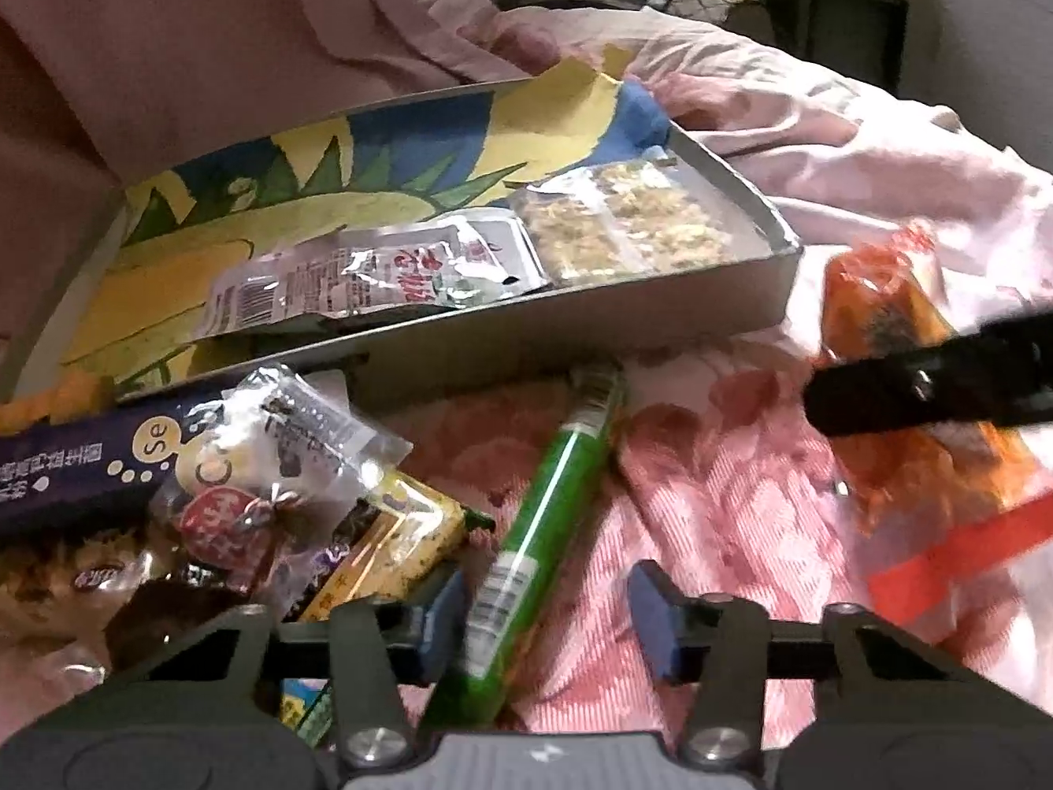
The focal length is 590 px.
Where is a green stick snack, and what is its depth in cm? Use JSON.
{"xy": [536, 532], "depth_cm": 15.8}
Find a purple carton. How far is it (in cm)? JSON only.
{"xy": [49, 475], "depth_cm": 12.6}
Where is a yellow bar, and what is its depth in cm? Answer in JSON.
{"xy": [387, 540], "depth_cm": 15.7}
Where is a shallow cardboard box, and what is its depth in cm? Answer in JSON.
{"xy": [544, 326], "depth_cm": 18.7}
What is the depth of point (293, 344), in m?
0.19
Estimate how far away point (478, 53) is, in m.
0.42
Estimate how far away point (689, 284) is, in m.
0.19
